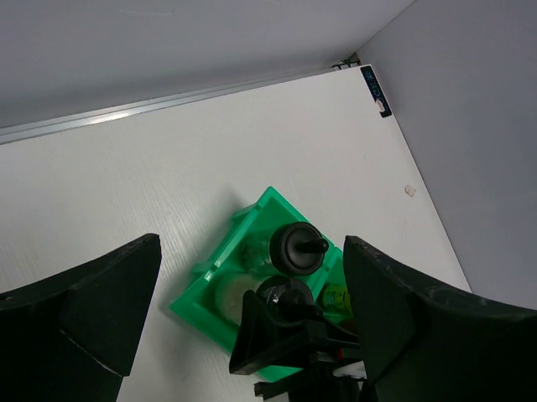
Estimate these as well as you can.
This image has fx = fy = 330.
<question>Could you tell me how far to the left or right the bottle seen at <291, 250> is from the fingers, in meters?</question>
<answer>That's 0.037 m right.</answer>
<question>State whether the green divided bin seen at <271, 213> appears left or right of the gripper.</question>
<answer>Going by the photo, right.</answer>
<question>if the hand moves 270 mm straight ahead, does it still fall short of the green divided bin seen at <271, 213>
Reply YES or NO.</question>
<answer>NO</answer>
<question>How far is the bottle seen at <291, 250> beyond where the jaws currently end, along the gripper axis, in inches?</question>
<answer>Something like 4.3 in.</answer>
